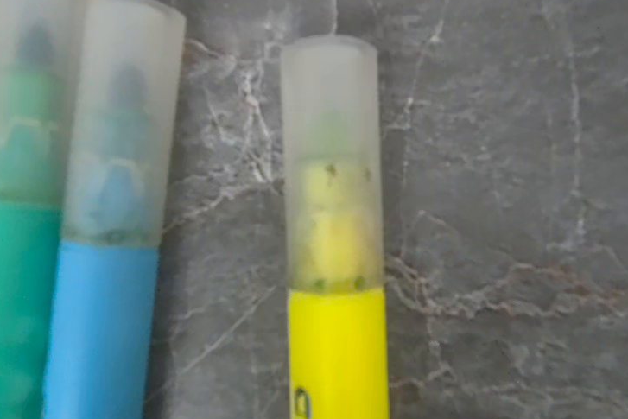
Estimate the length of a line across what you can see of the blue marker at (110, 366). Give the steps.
Physical size ≈ 1.4 cm
Endpoints: (47, 360), (147, 370)
Size in pixels = sqrt((147 - 47)^2 + (370 - 360)^2) = 100 px
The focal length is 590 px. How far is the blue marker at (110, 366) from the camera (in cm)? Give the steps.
Depth = focal length * physical size / size in pixels = 590 * 1.4 / 100 = 8.3 cm
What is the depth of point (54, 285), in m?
0.09
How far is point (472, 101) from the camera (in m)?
0.10
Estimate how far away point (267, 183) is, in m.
0.10
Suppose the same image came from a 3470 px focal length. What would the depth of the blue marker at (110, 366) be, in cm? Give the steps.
Depth = focal length * physical size / size in pixels = 3470 * 1.4 / 100 = 48.6 cm
